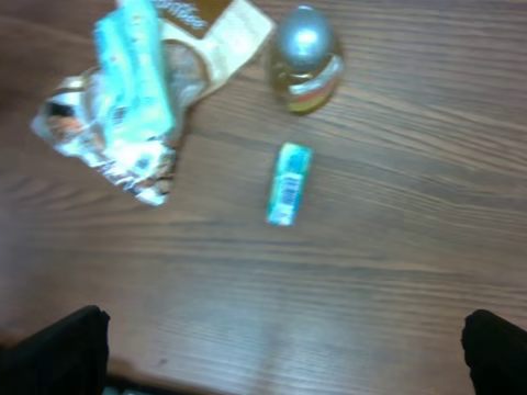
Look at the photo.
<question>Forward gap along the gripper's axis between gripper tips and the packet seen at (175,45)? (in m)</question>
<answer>0.277 m</answer>
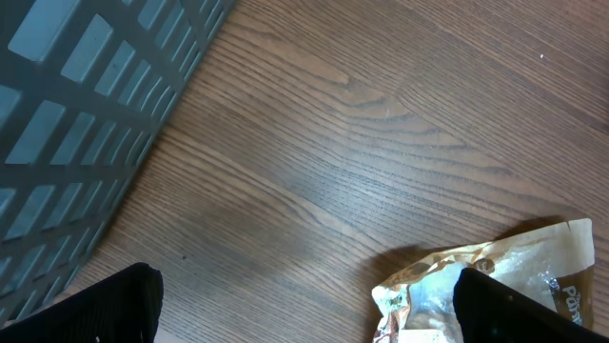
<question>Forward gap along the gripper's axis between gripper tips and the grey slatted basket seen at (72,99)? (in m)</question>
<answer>0.059 m</answer>
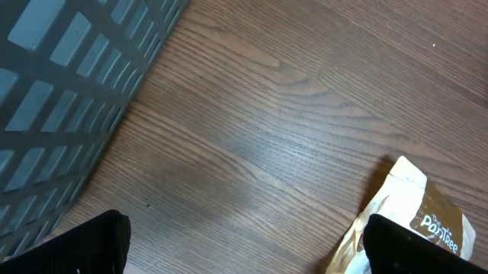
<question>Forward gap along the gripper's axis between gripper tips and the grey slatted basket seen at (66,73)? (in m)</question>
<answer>0.063 m</answer>
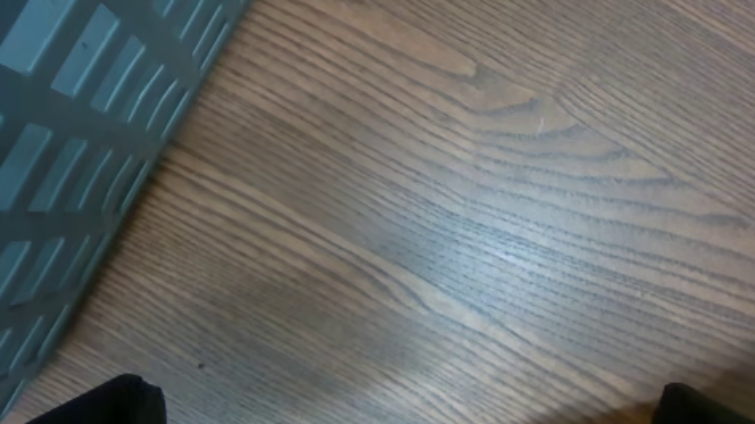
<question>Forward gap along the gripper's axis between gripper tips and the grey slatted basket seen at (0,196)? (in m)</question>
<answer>0.063 m</answer>
